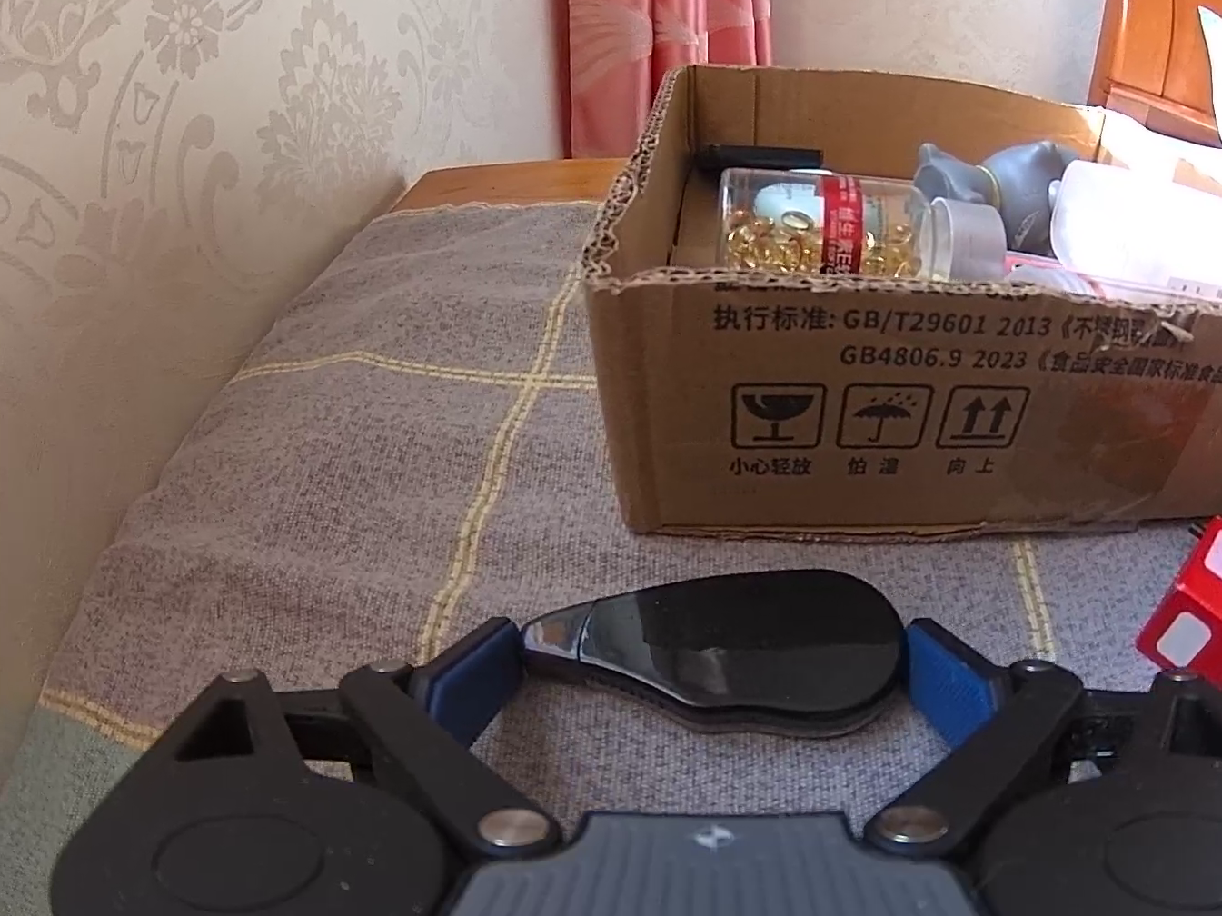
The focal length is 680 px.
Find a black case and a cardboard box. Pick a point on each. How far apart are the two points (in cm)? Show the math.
Black case: pixel (730, 653), depth: about 13.8 cm
Cardboard box: pixel (948, 422), depth: about 14.9 cm
Difference across the image: about 7.1 cm
Depth difference = 14.9 - 13.8 = 1.1 cm
Distance = sqrt(difference across the image^2 + depth difference^2) = sqrt(7.1^2 + 1.1^2) = 7.2 cm
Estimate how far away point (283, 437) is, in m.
0.198
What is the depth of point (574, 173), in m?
0.368
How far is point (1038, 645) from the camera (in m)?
0.157
